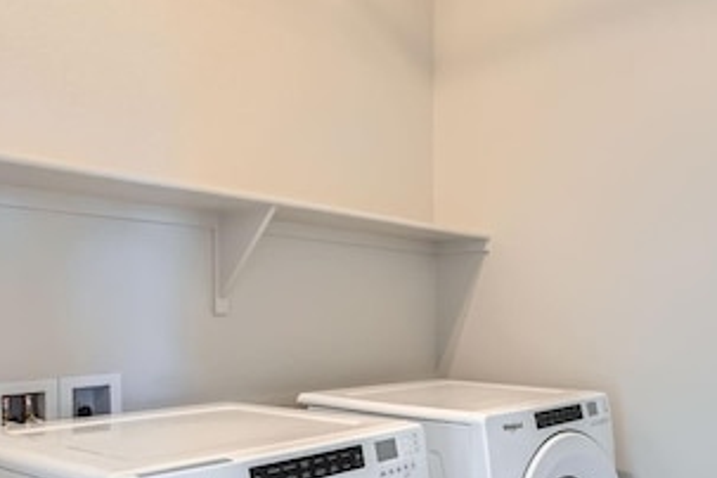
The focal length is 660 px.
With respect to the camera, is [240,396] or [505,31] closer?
[240,396]

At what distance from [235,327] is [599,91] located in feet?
4.38

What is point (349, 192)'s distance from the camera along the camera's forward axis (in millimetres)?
2255

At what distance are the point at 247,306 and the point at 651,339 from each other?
1199 mm

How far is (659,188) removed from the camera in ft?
6.21

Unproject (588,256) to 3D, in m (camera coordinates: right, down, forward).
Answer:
(0.75, 0.06, 2.05)

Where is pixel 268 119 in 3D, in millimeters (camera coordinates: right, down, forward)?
(-242, -339, 2064)

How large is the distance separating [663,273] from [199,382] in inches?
53.4

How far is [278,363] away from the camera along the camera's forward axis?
1990mm

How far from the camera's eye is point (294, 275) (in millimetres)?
2070

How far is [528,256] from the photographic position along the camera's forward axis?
2209 millimetres

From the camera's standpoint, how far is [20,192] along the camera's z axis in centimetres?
160

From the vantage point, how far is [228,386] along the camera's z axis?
187cm

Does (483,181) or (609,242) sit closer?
(609,242)

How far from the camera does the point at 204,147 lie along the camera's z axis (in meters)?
1.92

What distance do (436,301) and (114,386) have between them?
123 cm

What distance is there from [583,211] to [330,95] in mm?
900

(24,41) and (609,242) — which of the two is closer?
(24,41)

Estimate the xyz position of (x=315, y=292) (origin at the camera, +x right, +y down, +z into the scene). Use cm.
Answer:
(-12, 18, 212)

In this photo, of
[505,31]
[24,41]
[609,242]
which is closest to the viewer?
[24,41]

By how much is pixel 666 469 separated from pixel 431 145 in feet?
4.75

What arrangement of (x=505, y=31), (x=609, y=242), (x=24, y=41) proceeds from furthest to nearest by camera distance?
(x=505, y=31), (x=609, y=242), (x=24, y=41)

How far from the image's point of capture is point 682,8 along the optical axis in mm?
1903
